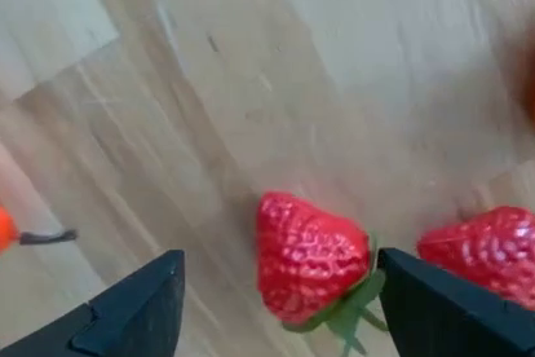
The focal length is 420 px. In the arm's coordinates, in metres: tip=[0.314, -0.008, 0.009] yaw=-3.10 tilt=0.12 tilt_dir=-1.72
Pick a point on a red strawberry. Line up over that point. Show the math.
Red strawberry: pixel (306, 259)
Spot straight below the gripper: (288, 262)
Offset right in the picture ≈ 0.003 m
Offset up in the picture ≈ 0.003 m
Picture right, in the arm's axes = (cos(yaw), sin(yaw)) = (cos(-3.10), sin(-3.10)) = (-0.999, -0.042)
Picture up, in the arm's axes = (-sin(yaw), cos(yaw)) = (0.042, -0.999)
Move = offset right * picture right + offset up * picture up = 0.003 * (-0.999, -0.042) + 0.003 * (0.042, -0.999) = (-0.003, -0.003) m
Target = tip + move = (0.314, -0.008) + (-0.003, -0.003) = (0.311, -0.011) m
Distance to move = sqrt((-0.003)^2 + (-0.003)^2) = 0.004 m
Lined up before the move (within 0.02 m)? 0.004 < 0.02, so yes
